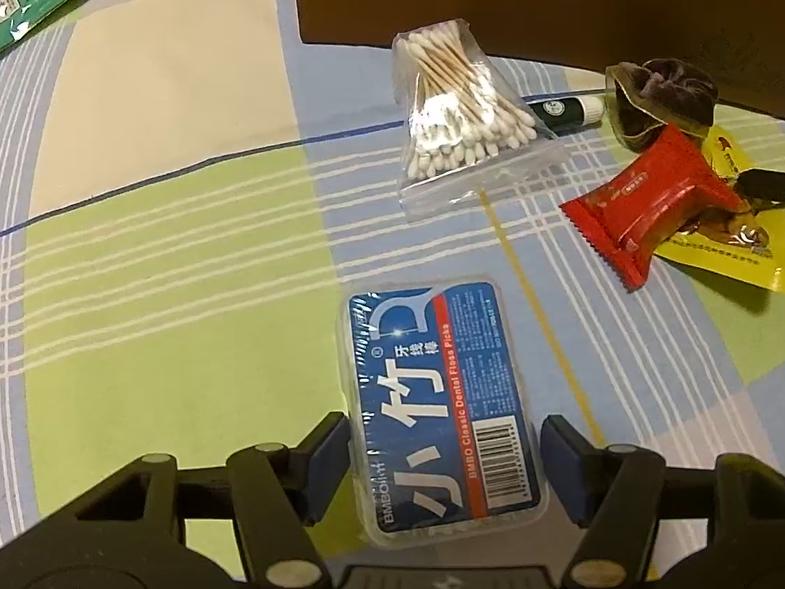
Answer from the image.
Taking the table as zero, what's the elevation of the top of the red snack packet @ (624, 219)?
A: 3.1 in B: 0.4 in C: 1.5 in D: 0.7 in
C: 1.5 in
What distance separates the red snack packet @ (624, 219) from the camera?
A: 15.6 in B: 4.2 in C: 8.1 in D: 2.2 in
C: 8.1 in
